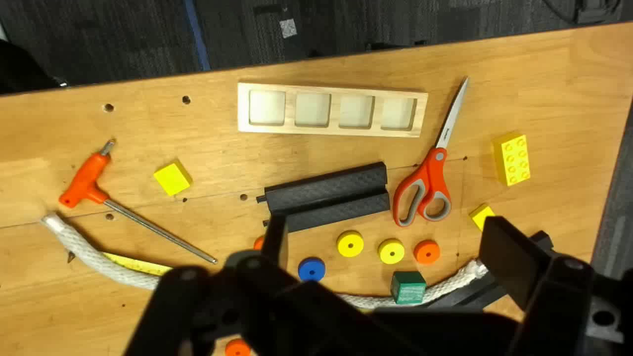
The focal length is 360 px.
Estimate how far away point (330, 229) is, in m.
0.49
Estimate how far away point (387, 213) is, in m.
0.49
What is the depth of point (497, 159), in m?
0.47
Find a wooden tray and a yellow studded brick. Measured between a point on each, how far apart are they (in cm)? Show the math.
Wooden tray: pixel (331, 131), depth ≈ 41.7 cm
Yellow studded brick: pixel (514, 158), depth ≈ 46.3 cm
Difference across the image ≈ 23.7 cm
Depth difference = 46.3 - 41.7 = 4.6 cm
Distance = √(difference across the image² + depth difference²) = √(23.7² + 4.6²) = 24.1 cm
